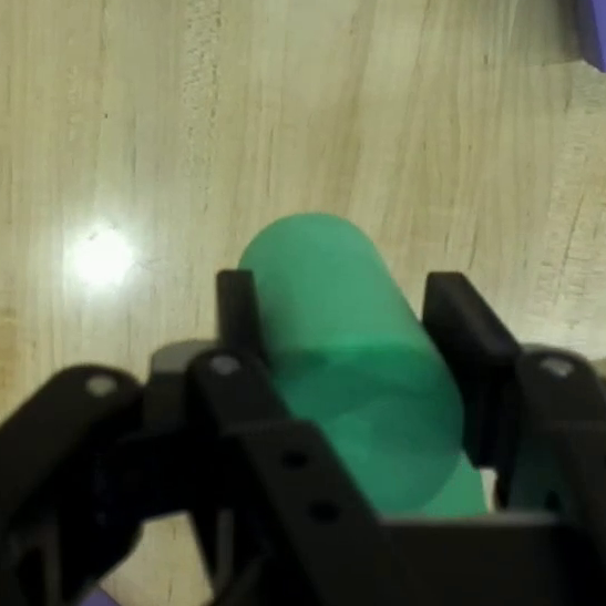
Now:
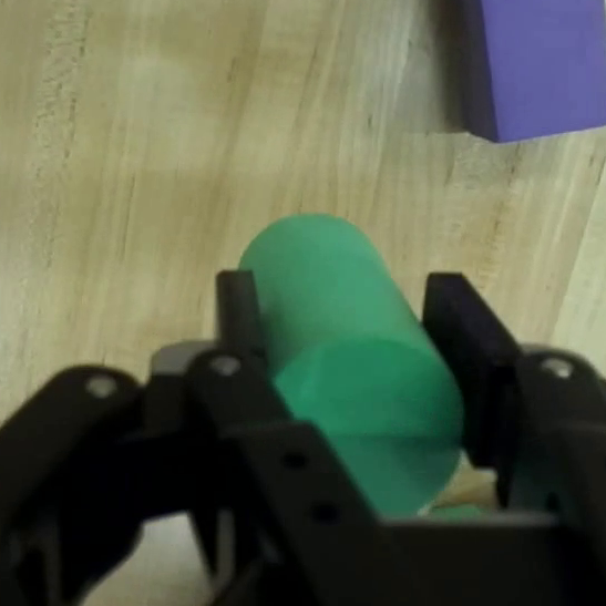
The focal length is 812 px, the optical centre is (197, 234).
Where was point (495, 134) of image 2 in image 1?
[603, 66]
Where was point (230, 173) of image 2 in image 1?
[358, 118]
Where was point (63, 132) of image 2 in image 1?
[208, 95]
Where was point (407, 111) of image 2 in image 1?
[522, 46]
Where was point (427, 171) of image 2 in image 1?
[546, 100]
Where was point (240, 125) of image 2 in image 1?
[364, 74]
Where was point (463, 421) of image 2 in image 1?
on the gripper
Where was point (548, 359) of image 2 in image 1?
on the gripper
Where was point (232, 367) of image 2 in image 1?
on the gripper
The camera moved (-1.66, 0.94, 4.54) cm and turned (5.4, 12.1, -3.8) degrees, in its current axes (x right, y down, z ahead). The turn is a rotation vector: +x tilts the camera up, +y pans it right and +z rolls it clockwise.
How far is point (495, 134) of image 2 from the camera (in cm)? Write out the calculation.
Same point in image 1: (603, 66)
Lens distortion: small
With the camera's turn undone = (603, 66) rotated by (-5.4, -12.1, 3.8) degrees = (409, 174)
Parallax in x = 409 − 495 = -86 px
Pixels from centre = 409 − 197 = 212 px
Depth = (focal length × move right − pixels from centre × move ahead) ÷ parallax = (812 × (-1.66) − 212 × 4.54) ÷ (-86) = (-1347.92 − 962.48) ÷ (-86) = -2310.4 ÷ (-86) = 26.9 cm
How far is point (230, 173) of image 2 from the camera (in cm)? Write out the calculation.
Same point in image 1: (358, 118)
Lens distortion: small
With the camera's turn undone = (358, 118) rotated by (-5.4, -12.1, 3.8) degrees = (188, 202)
Parallax in x = 188 − 230 = -42 px
Pixels from centre = 188 − 197 = -9 px
Depth = (focal length × move right − pixels from centre × move ahead) ÷ parallax = (812 × (-1.66) − (-9) × 4.54) ÷ (-42) = (-1347.92 − (-40.86)) ÷ (-42) = -1307.06 ÷ (-42) = 31.1 cm
